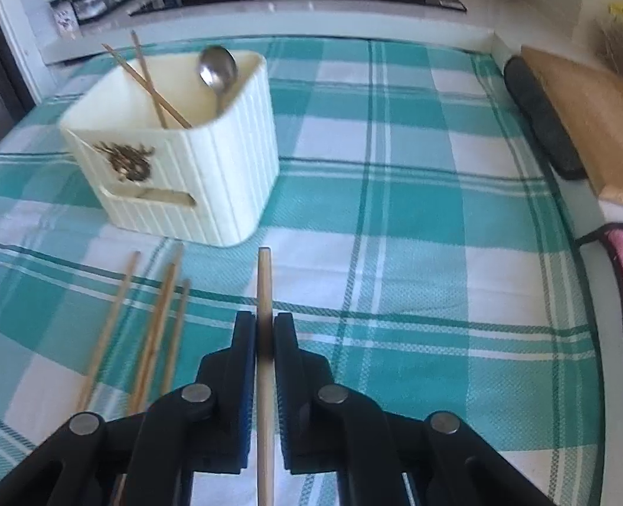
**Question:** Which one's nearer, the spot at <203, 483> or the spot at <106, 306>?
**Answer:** the spot at <203, 483>

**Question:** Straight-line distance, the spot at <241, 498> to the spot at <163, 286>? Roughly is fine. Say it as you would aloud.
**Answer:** one hundred seventy-five millimetres

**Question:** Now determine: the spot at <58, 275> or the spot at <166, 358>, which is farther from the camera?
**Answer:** the spot at <58, 275>

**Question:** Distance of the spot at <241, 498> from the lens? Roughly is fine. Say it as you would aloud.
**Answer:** one hundred eighty-eight millimetres

